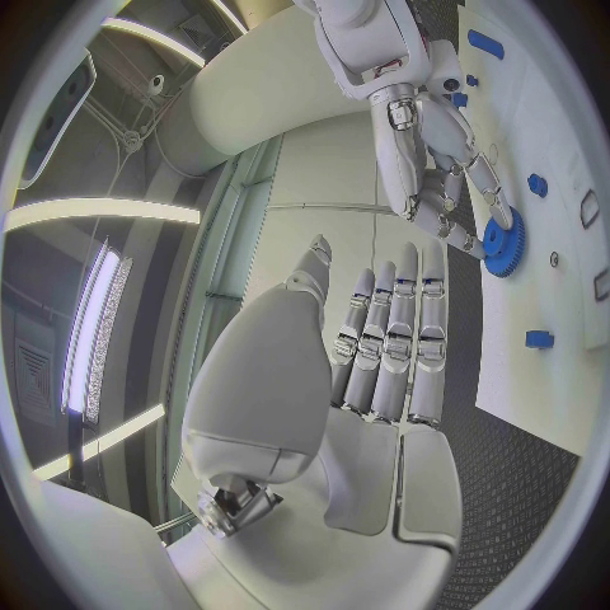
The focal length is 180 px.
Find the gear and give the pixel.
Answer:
(502, 243)

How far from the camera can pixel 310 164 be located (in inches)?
48.82

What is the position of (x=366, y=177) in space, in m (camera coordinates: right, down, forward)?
(0.424, -0.762, 1.064)

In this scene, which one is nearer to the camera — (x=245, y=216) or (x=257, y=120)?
(x=257, y=120)

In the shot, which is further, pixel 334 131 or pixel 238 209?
pixel 238 209

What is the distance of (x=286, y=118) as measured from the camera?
1092 mm

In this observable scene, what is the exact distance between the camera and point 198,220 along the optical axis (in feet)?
4.512

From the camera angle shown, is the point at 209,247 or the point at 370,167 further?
the point at 209,247

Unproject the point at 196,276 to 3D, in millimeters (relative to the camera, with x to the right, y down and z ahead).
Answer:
(-1140, -270, 1540)

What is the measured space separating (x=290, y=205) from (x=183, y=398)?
6.145 ft

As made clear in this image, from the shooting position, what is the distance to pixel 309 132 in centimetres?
130.8

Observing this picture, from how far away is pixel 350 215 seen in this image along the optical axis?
3.506 ft

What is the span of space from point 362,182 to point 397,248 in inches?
18.74

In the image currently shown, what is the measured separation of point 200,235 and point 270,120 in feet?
3.630

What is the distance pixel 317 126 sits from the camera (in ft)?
4.234

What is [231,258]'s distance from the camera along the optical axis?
1722 mm

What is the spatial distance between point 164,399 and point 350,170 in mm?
2371

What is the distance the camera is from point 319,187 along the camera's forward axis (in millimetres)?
1178
